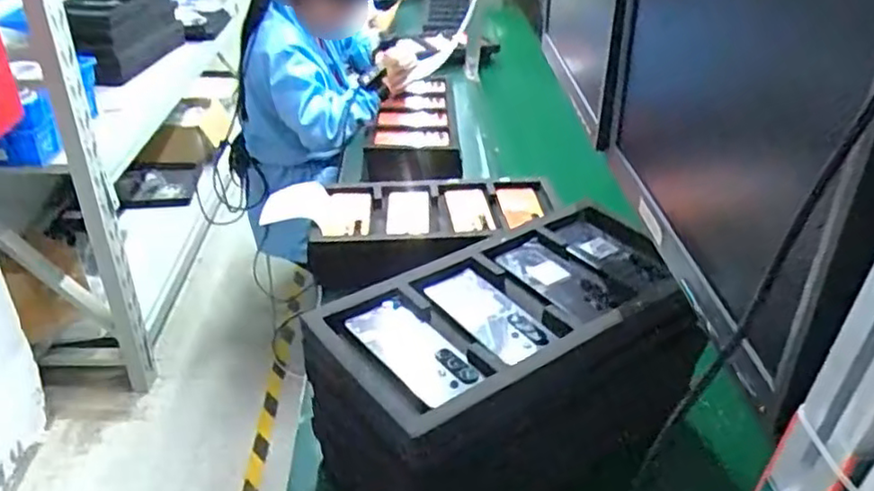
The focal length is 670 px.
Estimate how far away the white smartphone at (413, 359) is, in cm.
73.1
